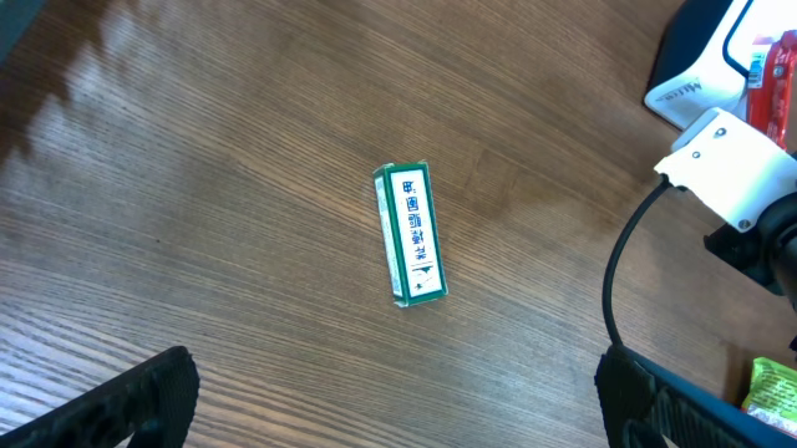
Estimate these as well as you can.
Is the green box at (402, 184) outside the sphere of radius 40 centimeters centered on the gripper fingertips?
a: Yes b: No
b

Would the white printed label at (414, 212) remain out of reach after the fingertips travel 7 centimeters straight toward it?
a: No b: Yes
b

